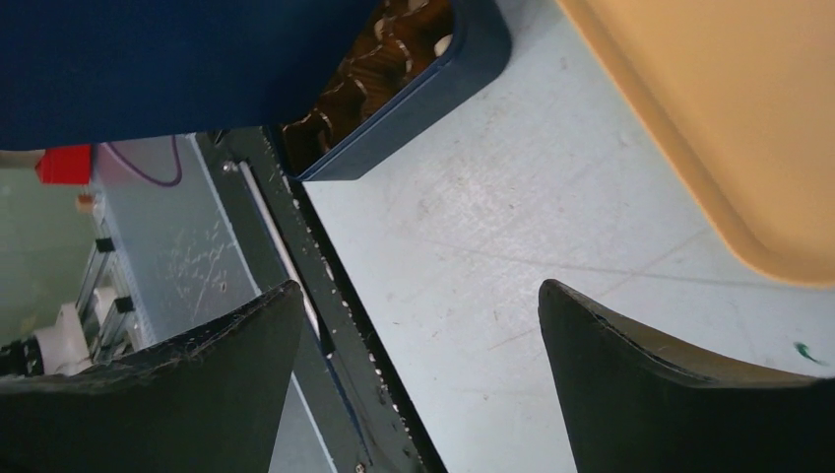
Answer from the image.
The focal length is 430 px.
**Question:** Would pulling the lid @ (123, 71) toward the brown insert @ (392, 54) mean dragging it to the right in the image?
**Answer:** Yes.

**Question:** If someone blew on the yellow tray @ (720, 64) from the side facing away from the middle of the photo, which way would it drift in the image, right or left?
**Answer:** Left.

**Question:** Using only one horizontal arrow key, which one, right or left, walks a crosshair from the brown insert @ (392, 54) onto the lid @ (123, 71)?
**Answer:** Left.

